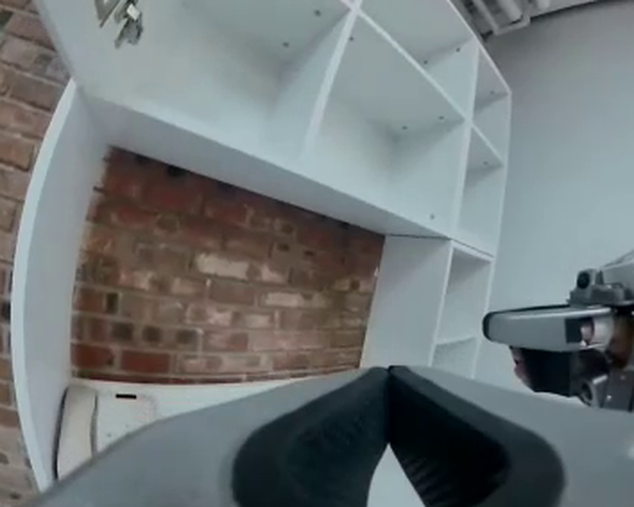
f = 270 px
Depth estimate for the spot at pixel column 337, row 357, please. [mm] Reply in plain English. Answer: Relative to the camera, the spot at pixel column 337, row 357 sits at a depth of 815 millimetres.
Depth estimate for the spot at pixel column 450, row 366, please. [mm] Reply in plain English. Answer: Relative to the camera, the spot at pixel column 450, row 366 sits at a depth of 761 millimetres.
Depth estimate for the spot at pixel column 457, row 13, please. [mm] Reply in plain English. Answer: Relative to the camera, the spot at pixel column 457, row 13 sits at a depth of 515 millimetres.
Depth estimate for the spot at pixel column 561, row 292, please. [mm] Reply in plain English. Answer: Relative to the camera, the spot at pixel column 561, row 292 sits at a depth of 717 millimetres.
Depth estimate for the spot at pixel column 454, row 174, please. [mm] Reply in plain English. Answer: Relative to the camera, the spot at pixel column 454, row 174 sits at a depth of 579 millimetres.
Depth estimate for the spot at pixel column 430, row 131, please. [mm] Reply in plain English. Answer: Relative to the camera, the spot at pixel column 430, row 131 sits at a depth of 657 millimetres.
